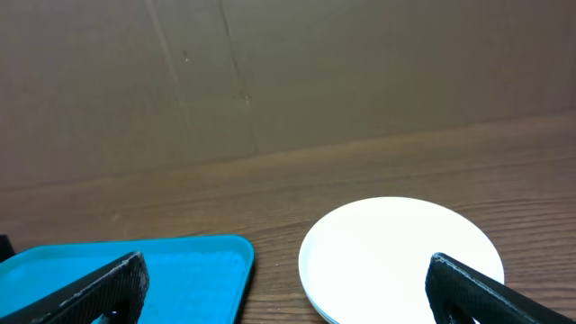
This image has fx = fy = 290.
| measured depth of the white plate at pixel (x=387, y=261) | 31 centimeters |
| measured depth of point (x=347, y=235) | 35 centimeters |
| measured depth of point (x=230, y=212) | 47 centimeters |
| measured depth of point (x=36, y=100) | 67 centimeters |
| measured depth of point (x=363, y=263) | 32 centimeters |
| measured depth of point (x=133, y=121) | 66 centimeters |
